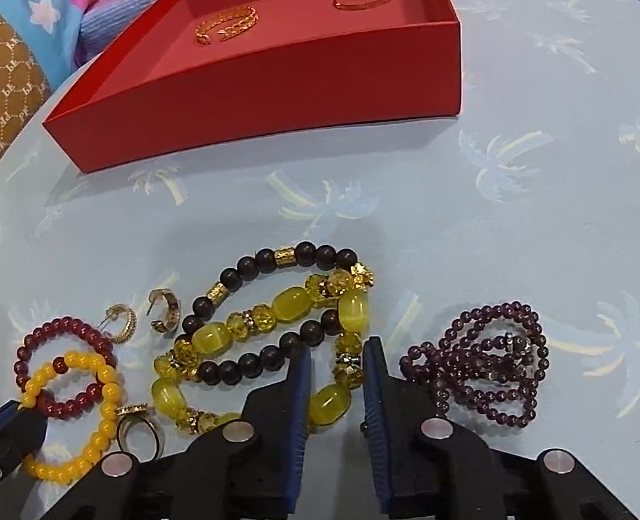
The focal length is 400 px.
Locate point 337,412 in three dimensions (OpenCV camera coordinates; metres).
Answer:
(0.005, 0.048, 0.119)

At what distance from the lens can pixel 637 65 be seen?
0.571 ft

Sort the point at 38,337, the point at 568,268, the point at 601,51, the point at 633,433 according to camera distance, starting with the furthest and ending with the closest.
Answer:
the point at 601,51
the point at 38,337
the point at 568,268
the point at 633,433

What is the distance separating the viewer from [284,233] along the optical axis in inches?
6.42

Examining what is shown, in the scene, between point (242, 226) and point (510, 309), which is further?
point (242, 226)

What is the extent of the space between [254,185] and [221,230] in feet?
0.089

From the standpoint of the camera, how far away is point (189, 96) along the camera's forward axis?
17.8 cm

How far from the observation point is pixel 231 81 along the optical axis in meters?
0.170

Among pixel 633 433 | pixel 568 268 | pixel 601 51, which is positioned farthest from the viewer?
pixel 601 51

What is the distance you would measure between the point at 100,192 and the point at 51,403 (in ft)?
0.431

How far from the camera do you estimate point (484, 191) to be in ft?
0.494

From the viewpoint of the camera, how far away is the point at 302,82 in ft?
0.554

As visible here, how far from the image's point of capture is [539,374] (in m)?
0.107

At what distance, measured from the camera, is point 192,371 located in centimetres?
13.5

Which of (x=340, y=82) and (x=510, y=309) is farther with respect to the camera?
(x=340, y=82)

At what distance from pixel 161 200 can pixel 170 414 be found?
0.113 metres

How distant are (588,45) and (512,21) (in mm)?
58

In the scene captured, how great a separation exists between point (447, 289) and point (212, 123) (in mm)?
143

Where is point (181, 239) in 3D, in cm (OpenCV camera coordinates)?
(-6.4, -1.0, 17.7)

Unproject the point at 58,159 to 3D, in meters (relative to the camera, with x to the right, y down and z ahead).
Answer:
(-0.211, -0.080, 0.265)

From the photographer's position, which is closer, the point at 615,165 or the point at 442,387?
the point at 442,387

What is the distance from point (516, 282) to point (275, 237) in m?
0.095

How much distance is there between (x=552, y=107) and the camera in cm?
16.7
